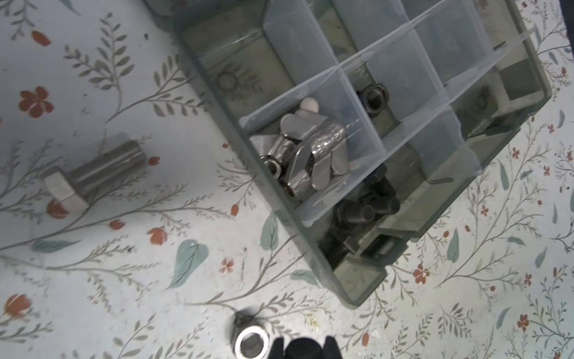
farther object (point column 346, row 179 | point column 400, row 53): Point column 400, row 53
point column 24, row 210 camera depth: 6.5 inches
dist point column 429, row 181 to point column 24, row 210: 12.0 inches
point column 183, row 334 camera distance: 7.2 inches
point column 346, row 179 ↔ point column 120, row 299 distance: 6.4 inches
